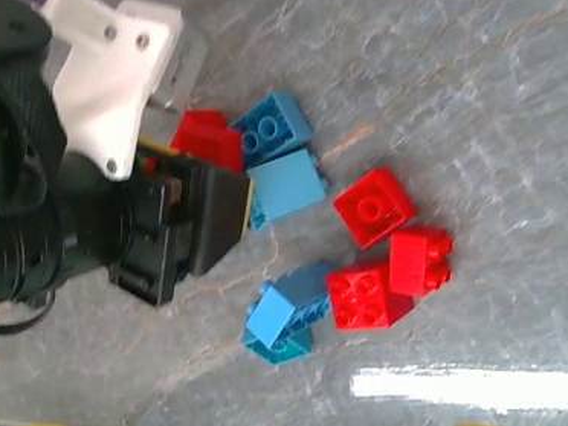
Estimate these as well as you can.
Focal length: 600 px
Is the red lego at 374,206 more than 1.7 centimetres in width?
a: Yes b: No
a
Please tell me the depth of the red lego at 374,206 as seen from the camera.
a: 53 centimetres b: 33 centimetres c: 20 centimetres
b
